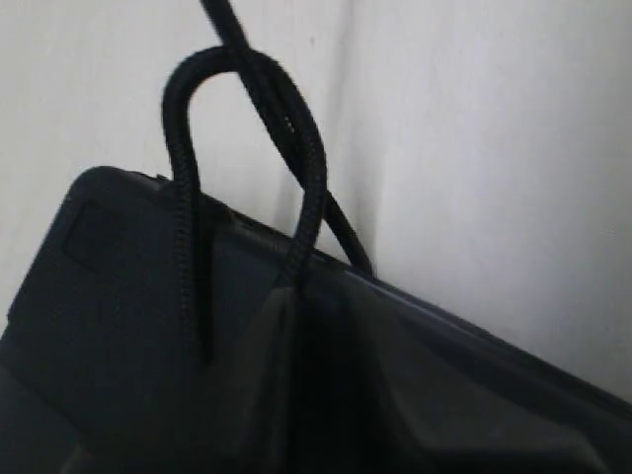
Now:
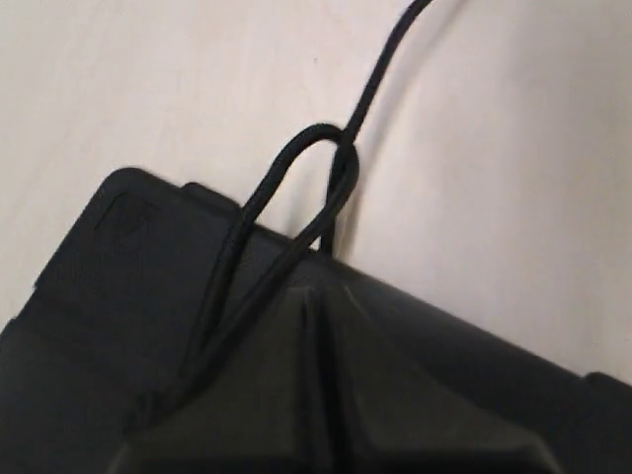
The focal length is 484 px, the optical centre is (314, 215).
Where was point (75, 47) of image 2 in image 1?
[35, 56]
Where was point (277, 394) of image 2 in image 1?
on the gripper
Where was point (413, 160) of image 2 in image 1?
[436, 164]
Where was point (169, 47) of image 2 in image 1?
[129, 41]
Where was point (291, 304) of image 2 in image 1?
on the gripper
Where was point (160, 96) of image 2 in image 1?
[122, 106]
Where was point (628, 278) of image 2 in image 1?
out of view
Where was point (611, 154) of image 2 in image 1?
out of view
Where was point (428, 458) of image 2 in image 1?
on the gripper
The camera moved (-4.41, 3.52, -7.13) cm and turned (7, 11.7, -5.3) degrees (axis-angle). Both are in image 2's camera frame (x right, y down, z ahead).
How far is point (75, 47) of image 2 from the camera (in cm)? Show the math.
In image 1: (35, 56)
Lens distortion: small
With the camera's turn undone = (35, 56) rotated by (-7, -11.7, 5.3) degrees = (-85, 68)
Parallax in x = -85 - 75 = -160 px
Pixels from centre = -85 - 314 = -399 px
Depth = (focal length * move right - pixels from centre * move ahead) / parallax = (484 * (-4.41) - (-399) * (-7.13)) / (-160) = (-2134.44 - 2844.87) / (-160) = -4979.31 / (-160) = 31.1 cm
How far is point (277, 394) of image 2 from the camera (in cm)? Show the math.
In image 1: it moves with the camera, so can't triangulate
Estimated depth ≈ 6.9 cm
